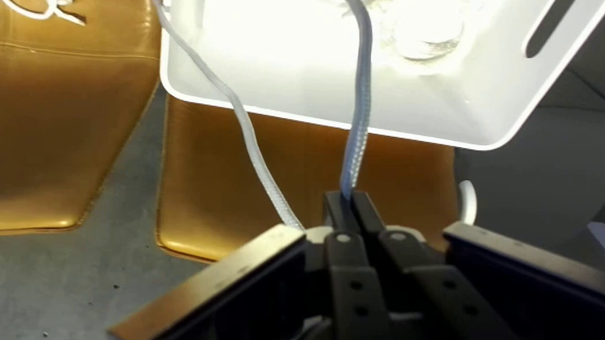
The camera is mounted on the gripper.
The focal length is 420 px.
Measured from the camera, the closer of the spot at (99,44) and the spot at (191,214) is the spot at (191,214).
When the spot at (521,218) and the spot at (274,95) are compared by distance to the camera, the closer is the spot at (274,95).
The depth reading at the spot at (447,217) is 535 mm.
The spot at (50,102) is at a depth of 496 mm.
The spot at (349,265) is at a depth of 111 mm.
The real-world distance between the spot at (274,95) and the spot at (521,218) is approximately 976 mm.
